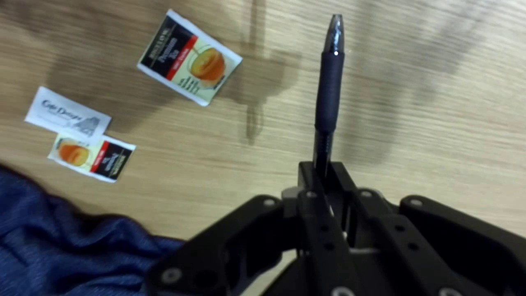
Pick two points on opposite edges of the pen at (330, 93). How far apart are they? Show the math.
True size: about 1.1 cm
Endpoints: (317, 92), (340, 95)
Apparent size = sqrt((340 - 317)^2 + (95 - 92)^2) = 23 px
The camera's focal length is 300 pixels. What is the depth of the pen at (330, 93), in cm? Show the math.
Distance = focal length * true size / apparent size = 300 * 1.1 / 23 = 14.3 cm
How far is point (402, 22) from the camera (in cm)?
24.1
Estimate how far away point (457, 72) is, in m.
0.275
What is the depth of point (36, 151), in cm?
28.8
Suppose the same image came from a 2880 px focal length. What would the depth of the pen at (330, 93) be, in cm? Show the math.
Distance = focal length * true size / apparent size = 2880 * 1.1 / 23 = 137.7 cm
